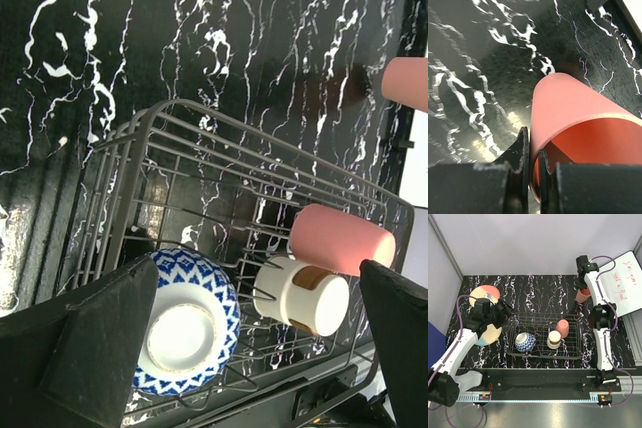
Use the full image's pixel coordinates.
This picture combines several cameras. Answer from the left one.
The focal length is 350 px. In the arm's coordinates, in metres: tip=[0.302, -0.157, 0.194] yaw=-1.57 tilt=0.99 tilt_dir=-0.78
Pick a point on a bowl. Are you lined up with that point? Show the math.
Bowl: at (187, 325)
Spot straight below the gripper: (94, 204)
Error right in the picture ≈ 0.021 m
Error up in the picture ≈ -0.076 m
Picture right, in the arm's axes = (cos(yaw), sin(yaw)) = (cos(-1.57), sin(-1.57)) = (0.001, -1.000)
Picture up, in the arm's axes = (-sin(yaw), cos(yaw)) = (1.000, 0.001)
Move = error right * picture right + error up * picture up = 0.021 * (0.001, -1.000) + (-0.076) * (1.000, 0.001) = (-0.076, -0.021) m
Target = tip + move = (0.302, -0.157) + (-0.076, -0.021) = (0.226, -0.178) m
Length of the move = sqrt((-0.076)^2 + (-0.021)^2) = 0.079 m
Lined up (within 0.02 m)? 0.079 >= 0.02, so no
